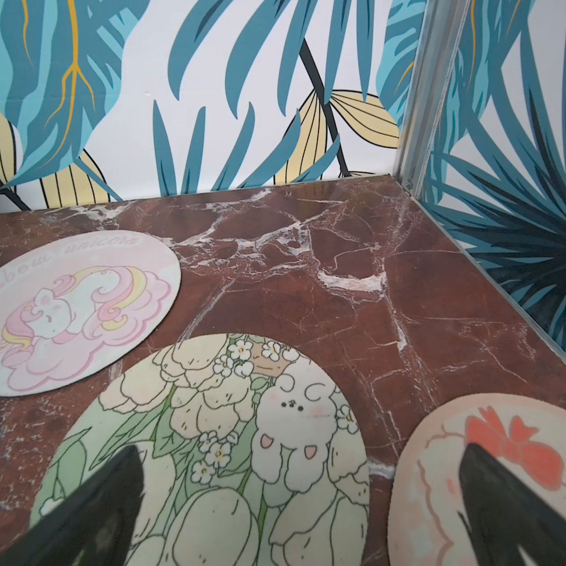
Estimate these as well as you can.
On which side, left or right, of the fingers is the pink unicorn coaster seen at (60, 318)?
left
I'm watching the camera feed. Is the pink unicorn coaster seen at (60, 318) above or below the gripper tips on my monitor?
above
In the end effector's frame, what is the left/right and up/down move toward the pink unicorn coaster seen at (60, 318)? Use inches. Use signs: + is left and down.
8, 2
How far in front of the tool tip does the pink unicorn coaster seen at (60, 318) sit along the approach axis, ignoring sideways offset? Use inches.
6
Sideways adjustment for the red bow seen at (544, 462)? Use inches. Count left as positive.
-6
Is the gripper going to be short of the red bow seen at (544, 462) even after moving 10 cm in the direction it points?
no
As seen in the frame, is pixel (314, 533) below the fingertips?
yes
